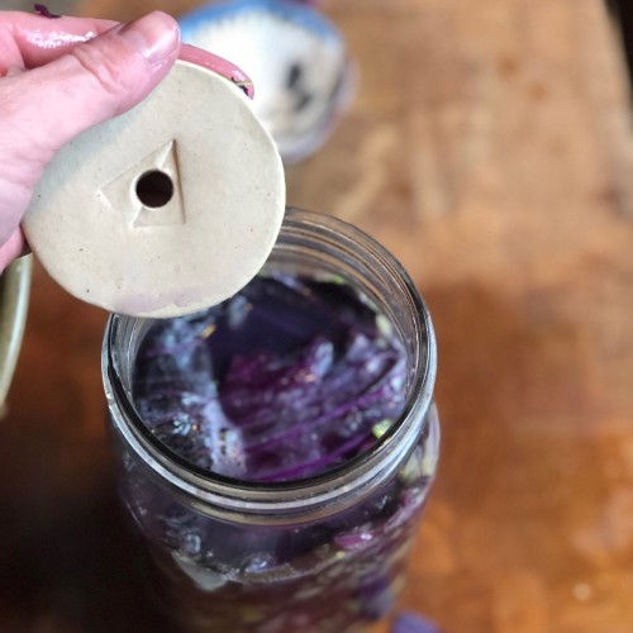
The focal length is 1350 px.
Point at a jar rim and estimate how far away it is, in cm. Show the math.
Location: (305, 486)
Edge pixels: (158, 474), (432, 329)
Size in the image = sqrt((432 - 158)**2 + (474 - 329)**2) = 310 px
Actual size ~ 8.0 cm
Depth = focal length * actual size / size in the image = 1350 * 8.0 / 310 = 34.8 cm
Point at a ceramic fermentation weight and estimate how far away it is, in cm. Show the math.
Location: (162, 200)
Edge pixels: (56, 279), (261, 127)
Size in the image = sqrt((261 - 56)**2 + (279 - 127)**2) = 255 px
Actual size ~ 6.4 cm
Depth = focal length * actual size / size in the image = 1350 * 6.4 / 255 = 33.9 cm
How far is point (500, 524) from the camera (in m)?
0.454
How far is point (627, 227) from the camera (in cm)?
51.3
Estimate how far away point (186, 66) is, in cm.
33.3
